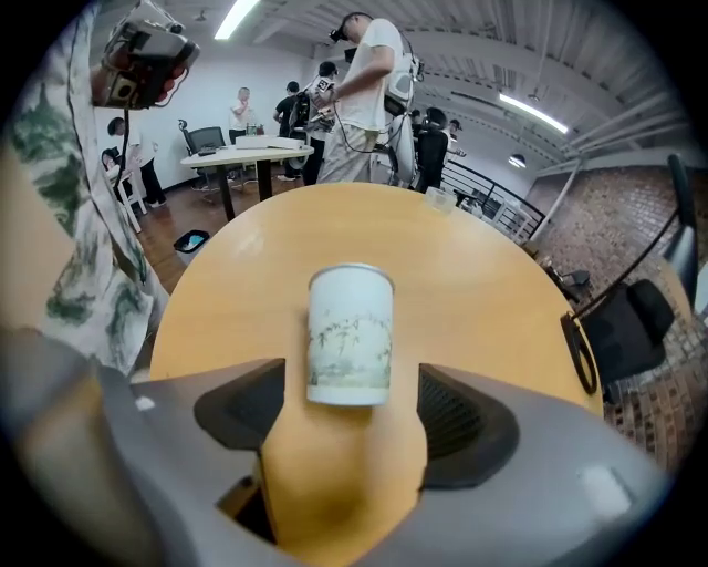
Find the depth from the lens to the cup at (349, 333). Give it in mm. 101 millimetres.
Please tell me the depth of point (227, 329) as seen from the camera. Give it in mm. 137 millimetres.
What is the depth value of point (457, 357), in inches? 6.3 inches.
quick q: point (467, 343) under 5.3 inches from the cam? No.
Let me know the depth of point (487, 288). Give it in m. 0.256 metres.
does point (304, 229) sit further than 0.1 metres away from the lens Yes.
